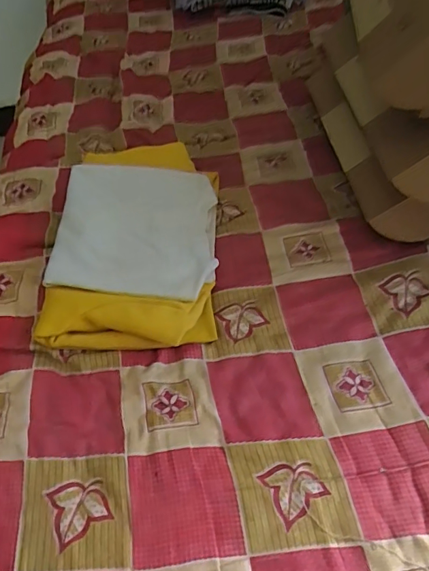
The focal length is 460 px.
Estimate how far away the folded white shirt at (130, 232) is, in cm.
61.1
